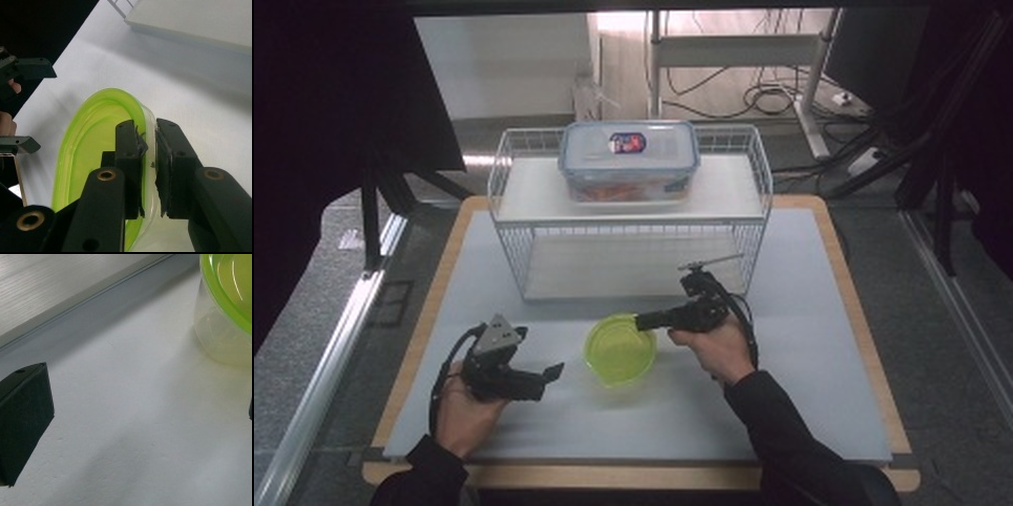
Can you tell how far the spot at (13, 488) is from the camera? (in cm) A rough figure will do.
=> about 13 cm
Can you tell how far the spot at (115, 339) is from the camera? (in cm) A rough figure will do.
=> about 20 cm
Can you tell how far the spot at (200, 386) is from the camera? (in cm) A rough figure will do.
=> about 17 cm
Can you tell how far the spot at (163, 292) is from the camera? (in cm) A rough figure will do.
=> about 23 cm
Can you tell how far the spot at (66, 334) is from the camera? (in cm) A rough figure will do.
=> about 20 cm
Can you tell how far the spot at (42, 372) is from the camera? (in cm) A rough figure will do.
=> about 9 cm
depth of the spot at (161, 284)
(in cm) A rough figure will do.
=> about 24 cm
